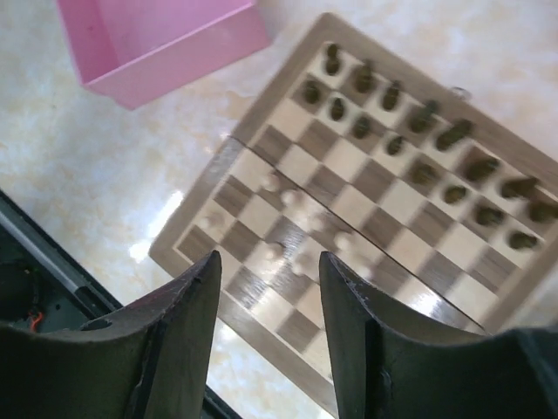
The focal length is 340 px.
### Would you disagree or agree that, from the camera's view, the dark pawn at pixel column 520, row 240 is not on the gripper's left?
Agree.

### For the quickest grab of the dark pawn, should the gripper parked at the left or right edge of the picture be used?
Right.

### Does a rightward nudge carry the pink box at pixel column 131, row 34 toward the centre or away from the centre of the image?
Toward the centre.

